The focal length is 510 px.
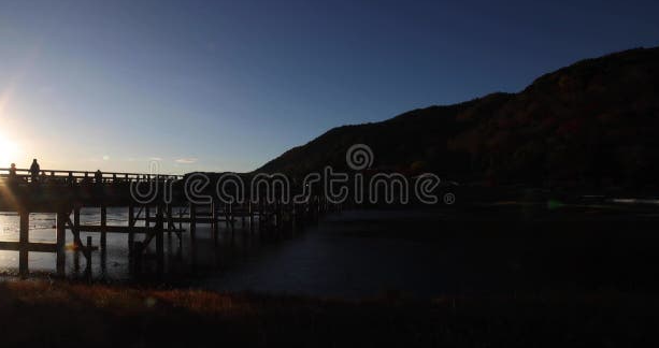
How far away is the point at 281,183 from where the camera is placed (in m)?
56.7

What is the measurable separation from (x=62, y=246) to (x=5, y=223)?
59.7 m

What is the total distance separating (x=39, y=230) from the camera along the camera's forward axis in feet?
175

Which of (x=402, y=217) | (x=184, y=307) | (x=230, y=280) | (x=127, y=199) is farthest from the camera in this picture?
(x=402, y=217)

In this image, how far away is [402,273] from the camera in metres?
26.1

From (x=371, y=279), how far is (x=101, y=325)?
55.3 feet

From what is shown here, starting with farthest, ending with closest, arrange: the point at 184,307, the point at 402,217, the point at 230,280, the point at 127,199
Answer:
the point at 402,217
the point at 127,199
the point at 230,280
the point at 184,307

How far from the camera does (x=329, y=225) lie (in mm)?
63120

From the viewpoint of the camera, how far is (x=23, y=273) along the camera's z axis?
22.7 meters

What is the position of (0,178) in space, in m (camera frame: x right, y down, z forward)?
(-15.27, 0.23, 22.41)

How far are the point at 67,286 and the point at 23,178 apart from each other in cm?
1154

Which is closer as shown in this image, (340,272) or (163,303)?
(163,303)

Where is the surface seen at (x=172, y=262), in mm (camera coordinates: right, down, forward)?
(-9238, 5220, 29125)

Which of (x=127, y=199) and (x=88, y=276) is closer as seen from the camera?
(x=88, y=276)

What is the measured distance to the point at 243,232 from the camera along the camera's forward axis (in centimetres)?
4812

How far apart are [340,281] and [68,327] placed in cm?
1619

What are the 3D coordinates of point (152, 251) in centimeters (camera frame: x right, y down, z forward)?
(-1204, 529, 3349)

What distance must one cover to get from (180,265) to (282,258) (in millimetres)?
6771

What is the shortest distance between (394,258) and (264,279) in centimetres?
1079

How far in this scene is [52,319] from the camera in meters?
8.59

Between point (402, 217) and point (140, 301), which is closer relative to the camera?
point (140, 301)

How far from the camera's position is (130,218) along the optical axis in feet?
121

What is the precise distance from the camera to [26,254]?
2318cm
